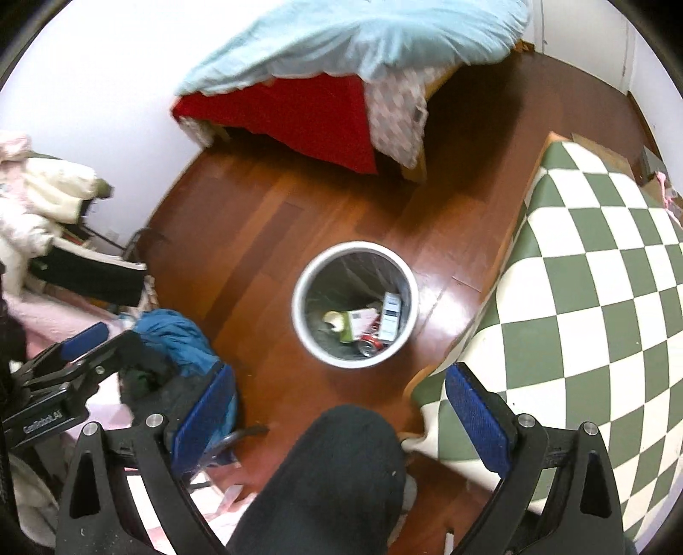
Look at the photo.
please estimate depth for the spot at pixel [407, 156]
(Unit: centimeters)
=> 66.6
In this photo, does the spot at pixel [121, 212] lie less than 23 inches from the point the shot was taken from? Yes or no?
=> No.
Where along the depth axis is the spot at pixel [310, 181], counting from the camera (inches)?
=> 41.7
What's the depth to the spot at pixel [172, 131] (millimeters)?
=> 1243
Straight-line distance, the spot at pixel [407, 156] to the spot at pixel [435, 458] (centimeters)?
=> 71.8
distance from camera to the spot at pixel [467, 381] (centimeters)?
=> 9.4
